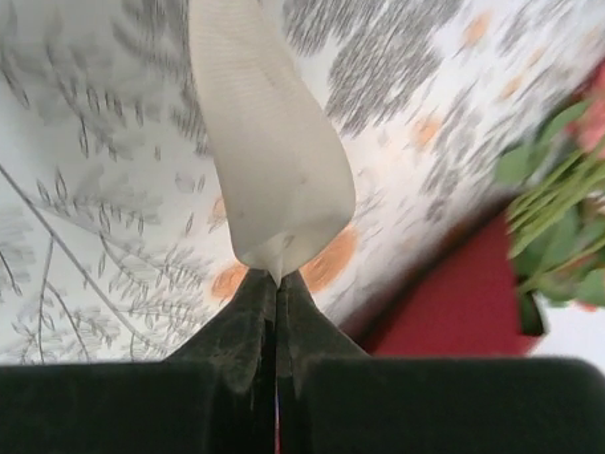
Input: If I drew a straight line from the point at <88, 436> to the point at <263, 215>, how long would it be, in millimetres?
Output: Approximately 102 millimeters.
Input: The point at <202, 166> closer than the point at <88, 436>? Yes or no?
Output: no
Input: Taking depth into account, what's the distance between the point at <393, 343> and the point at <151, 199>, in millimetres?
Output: About 220 millimeters, straight-line.
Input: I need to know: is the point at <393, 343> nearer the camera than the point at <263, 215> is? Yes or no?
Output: no
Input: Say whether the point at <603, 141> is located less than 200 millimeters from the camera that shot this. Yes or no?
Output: no
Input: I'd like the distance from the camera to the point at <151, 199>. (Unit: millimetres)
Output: Roughly 145 millimeters.
